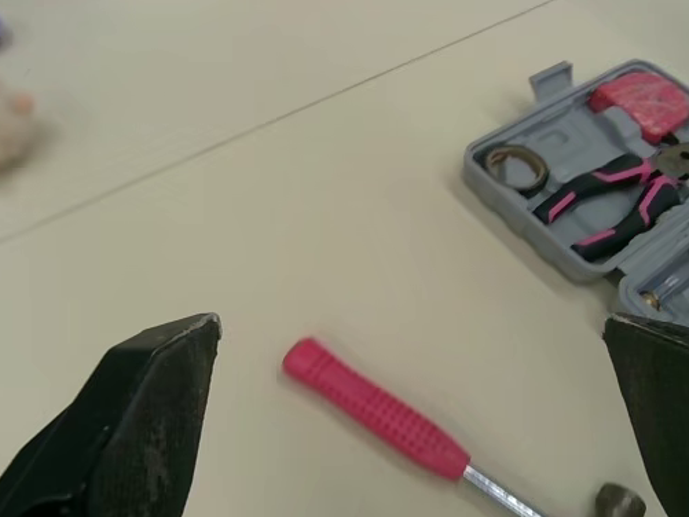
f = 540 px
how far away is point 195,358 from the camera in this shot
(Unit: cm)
8.8
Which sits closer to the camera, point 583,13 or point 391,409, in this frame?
point 391,409
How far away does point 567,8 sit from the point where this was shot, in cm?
50.0
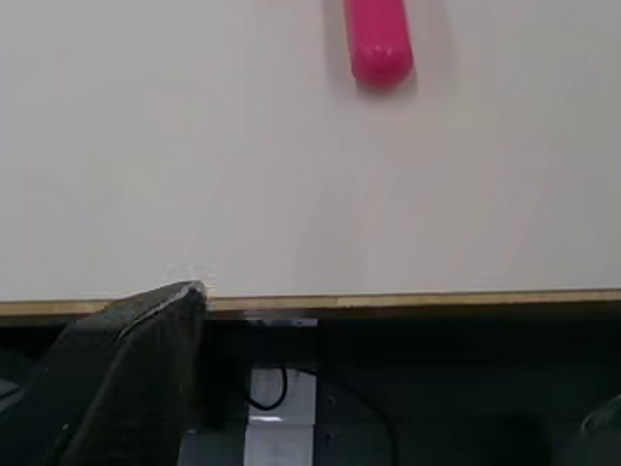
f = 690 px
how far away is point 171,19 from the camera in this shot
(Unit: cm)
25.1
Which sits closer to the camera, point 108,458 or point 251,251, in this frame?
point 108,458
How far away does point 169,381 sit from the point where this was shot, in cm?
9.1
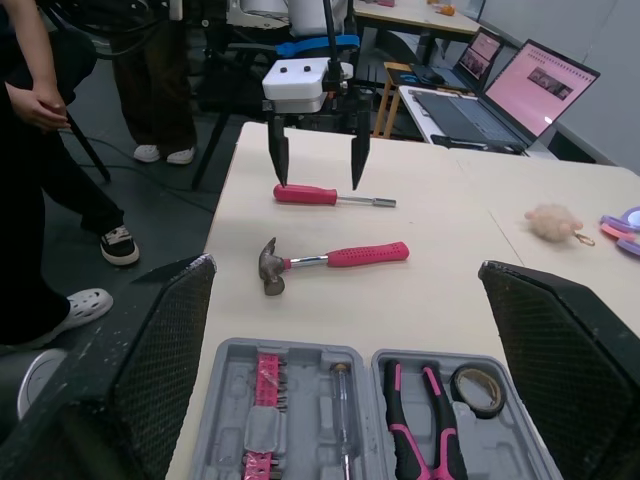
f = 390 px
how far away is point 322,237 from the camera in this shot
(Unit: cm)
48.9
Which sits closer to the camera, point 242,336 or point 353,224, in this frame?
point 242,336
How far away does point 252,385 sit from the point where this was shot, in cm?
31.3
